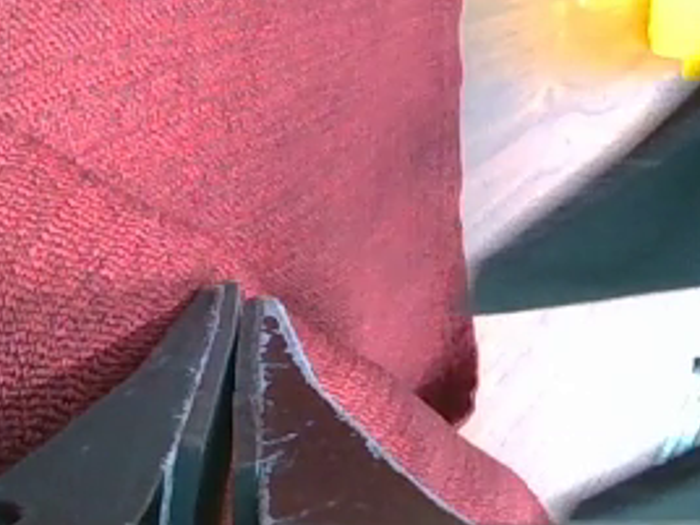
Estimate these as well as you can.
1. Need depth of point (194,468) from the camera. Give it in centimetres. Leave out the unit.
9
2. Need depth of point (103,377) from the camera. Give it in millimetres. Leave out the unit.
122
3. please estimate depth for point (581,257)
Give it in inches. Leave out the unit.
9
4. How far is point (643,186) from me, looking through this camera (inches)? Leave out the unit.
8
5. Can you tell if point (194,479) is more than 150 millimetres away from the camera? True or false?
False.
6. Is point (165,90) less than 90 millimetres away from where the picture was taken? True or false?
False.
